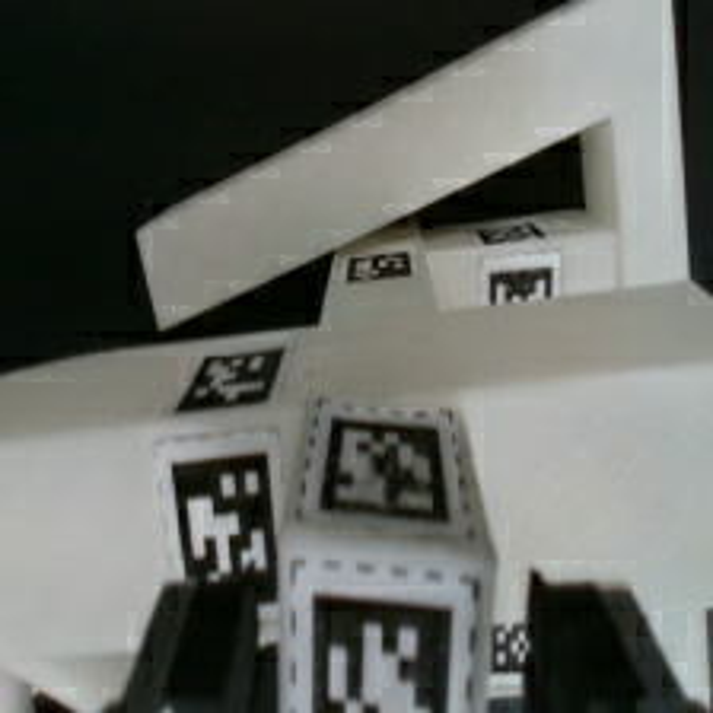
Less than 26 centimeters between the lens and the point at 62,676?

Yep.

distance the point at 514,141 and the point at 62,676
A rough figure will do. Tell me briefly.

About 15 centimeters.

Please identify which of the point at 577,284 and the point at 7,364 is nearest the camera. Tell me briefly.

Going with the point at 577,284.

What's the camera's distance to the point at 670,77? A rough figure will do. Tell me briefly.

Roughly 15 centimeters.

